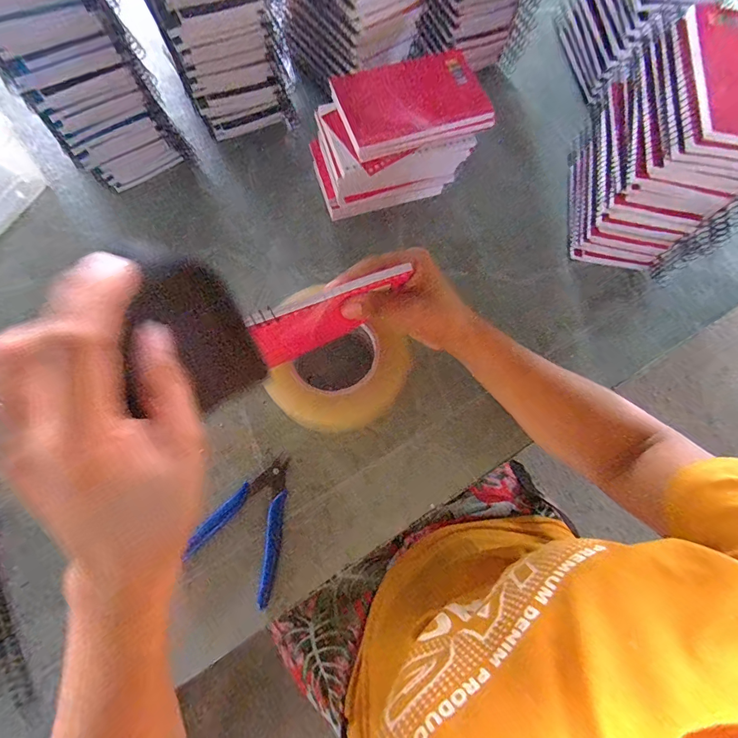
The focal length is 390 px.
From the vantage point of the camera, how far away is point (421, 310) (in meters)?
0.293

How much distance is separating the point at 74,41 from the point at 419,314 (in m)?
0.359

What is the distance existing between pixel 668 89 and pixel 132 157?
501 millimetres

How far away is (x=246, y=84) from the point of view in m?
0.417

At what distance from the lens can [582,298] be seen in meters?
0.425

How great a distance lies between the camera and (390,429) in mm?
373

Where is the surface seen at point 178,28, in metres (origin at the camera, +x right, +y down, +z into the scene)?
(-0.167, -0.300, 0.343)

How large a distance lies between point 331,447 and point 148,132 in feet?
1.243

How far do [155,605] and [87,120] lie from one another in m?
0.422

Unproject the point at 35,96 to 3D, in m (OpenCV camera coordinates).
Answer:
(-0.283, -0.231, 0.330)

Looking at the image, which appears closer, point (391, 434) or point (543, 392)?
point (543, 392)

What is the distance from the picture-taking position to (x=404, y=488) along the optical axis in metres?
0.363

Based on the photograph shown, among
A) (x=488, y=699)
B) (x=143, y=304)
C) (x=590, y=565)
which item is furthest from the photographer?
(x=590, y=565)

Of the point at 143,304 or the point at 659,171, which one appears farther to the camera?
the point at 659,171

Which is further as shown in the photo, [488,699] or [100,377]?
[488,699]

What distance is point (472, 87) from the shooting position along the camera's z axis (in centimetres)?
36.0

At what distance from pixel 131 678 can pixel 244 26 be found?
506 millimetres

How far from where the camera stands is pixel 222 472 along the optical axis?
35.7 cm

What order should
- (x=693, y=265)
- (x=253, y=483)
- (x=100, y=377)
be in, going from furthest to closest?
(x=693, y=265) → (x=253, y=483) → (x=100, y=377)

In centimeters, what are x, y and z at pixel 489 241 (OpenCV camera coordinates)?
(14.2, -15.0, 45.8)

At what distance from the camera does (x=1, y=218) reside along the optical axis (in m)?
0.421

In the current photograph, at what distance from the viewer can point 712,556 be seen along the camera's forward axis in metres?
0.215

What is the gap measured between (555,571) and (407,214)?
1.216 ft
